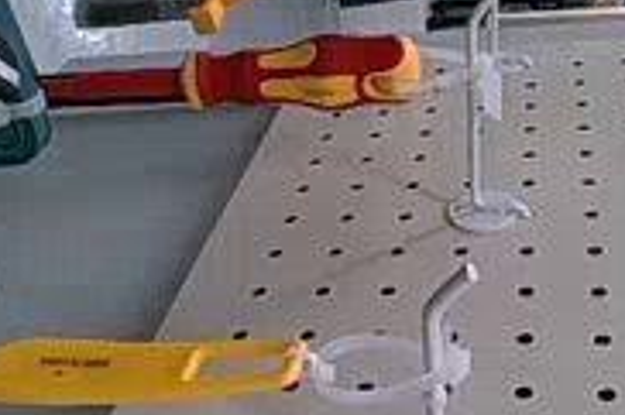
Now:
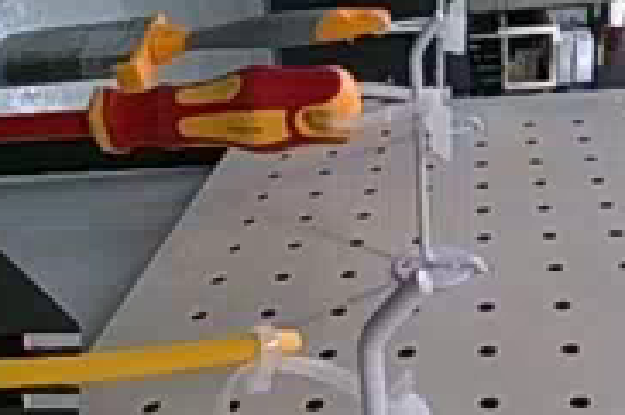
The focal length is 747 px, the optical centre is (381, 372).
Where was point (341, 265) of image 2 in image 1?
[399, 207]
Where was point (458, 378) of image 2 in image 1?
[499, 318]
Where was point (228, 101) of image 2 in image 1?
[304, 67]
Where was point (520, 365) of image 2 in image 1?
[553, 305]
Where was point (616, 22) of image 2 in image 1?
out of view
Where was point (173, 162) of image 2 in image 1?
hidden
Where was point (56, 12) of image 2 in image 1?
out of view
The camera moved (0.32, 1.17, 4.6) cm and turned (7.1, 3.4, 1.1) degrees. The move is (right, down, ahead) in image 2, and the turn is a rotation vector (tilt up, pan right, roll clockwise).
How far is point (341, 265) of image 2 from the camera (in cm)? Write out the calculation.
In image 1: (399, 207)
Lens distortion: small
Without the rotation = (399, 207) rotated by (-7.1, -3.4, -1.1) degrees = (352, 302)
Parallax in y = 302 - 265 = 37 px
Pixels from centre = 302 - 372 = -70 px
Depth = (focal length * move down - pixels from centre * move ahead) / parallax = (747 * 1.17 - (-70) * 4.6) / 37 = (873.99 - (-322)) / 37 = 1195.99 / 37 = 32.3 cm
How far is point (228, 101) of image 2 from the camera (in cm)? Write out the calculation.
In image 1: (304, 67)
Lens distortion: small
Without the rotation = (304, 67) rotated by (-7.1, -3.4, -1.1) degrees = (258, 170)
Parallax in y = 170 - 101 = 69 px
Pixels from centre = 170 - 372 = -202 px
Depth = (focal length * move down - pixels from centre * move ahead) / parallax = (747 * 1.17 - (-202) * 4.6) / 69 = (873.99 - (-929.2)) / 69 = 1803.19 / 69 = 26.1 cm
